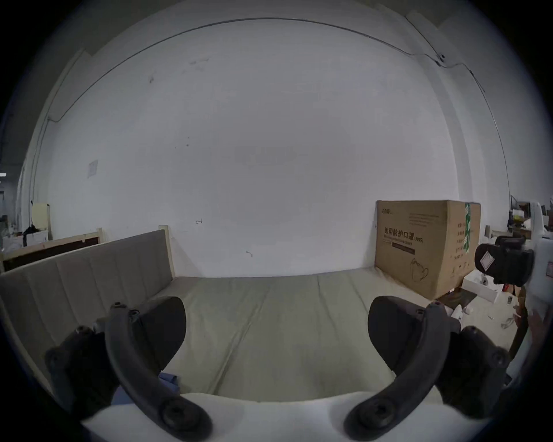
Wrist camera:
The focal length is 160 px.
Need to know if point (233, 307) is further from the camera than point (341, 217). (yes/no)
No.
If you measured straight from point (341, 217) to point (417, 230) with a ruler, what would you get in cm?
51
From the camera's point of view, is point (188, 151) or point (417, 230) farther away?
point (188, 151)
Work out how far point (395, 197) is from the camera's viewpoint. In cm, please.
106
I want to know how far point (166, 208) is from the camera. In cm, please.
101
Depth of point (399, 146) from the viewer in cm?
101
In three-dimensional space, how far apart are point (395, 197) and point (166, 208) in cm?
173
